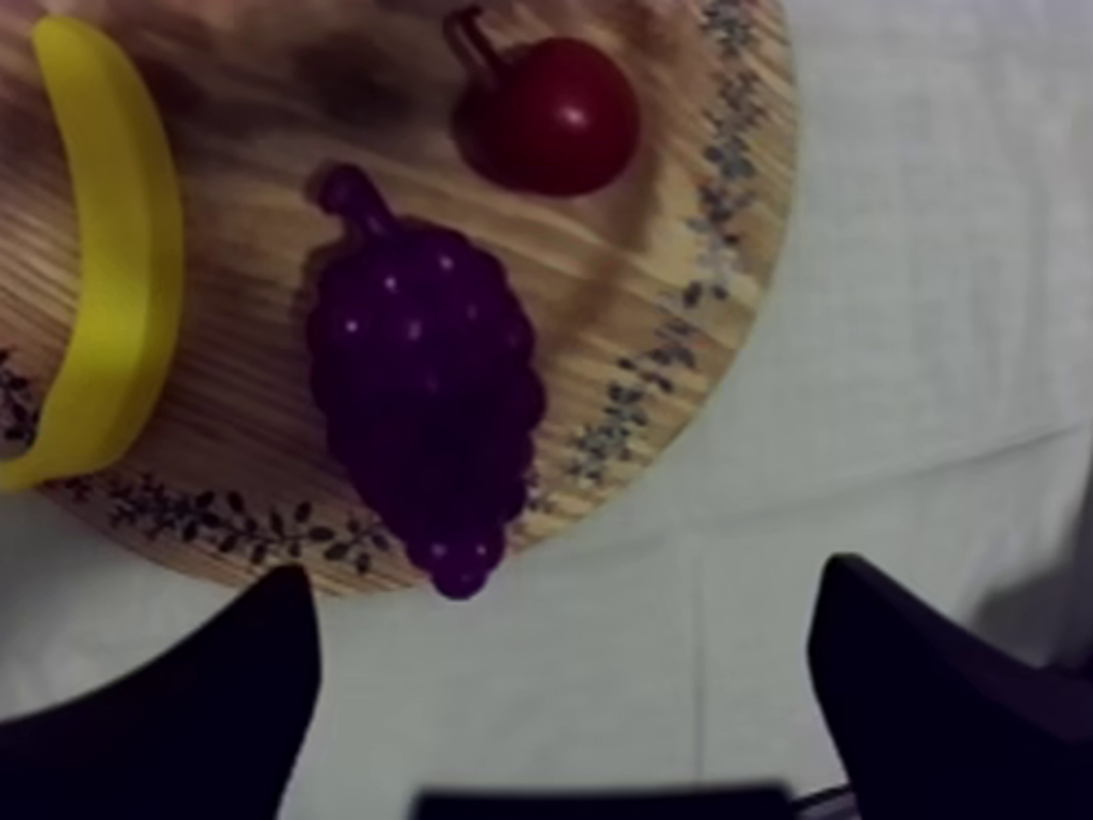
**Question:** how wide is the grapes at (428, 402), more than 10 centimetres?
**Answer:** No

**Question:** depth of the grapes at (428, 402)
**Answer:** 23.6 centimetres

